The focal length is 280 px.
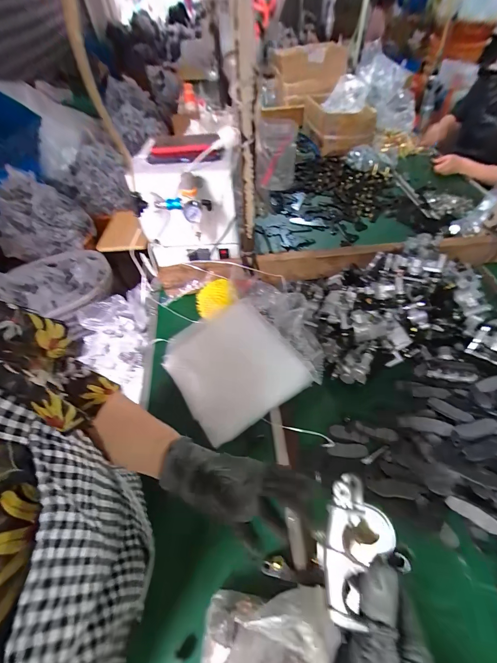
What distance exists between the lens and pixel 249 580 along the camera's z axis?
1.336ft

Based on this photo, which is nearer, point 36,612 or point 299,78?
point 36,612

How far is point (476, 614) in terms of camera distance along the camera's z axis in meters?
0.40

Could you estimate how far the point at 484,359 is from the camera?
554 mm

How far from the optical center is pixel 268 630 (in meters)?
0.32

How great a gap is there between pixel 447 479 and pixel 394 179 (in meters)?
1.10

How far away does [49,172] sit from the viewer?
6.386ft

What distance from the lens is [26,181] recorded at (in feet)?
5.29

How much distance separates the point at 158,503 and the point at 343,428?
347 mm

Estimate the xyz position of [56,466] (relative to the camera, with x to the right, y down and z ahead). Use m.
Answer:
(-0.143, 0.101, 0.212)

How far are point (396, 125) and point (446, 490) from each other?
65.16 inches

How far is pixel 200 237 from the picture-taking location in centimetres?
70.0

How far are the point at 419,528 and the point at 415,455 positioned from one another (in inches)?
4.30

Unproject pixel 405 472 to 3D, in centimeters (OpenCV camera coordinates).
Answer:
(27.0, 24.3, 48.0)

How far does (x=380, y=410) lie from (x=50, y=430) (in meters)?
0.54

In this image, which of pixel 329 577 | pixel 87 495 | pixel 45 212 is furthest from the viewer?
pixel 45 212

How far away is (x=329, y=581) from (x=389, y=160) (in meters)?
1.36

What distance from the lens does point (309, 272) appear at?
0.76 m

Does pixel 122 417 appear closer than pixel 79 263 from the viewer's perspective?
Yes

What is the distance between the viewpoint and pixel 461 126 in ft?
3.95

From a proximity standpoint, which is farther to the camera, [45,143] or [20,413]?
[45,143]

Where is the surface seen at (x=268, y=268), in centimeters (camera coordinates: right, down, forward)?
(5.3, -16.4, 74.0)

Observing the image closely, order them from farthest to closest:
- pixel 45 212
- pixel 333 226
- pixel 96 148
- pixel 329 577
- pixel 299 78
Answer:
pixel 96 148 > pixel 45 212 > pixel 299 78 > pixel 333 226 > pixel 329 577
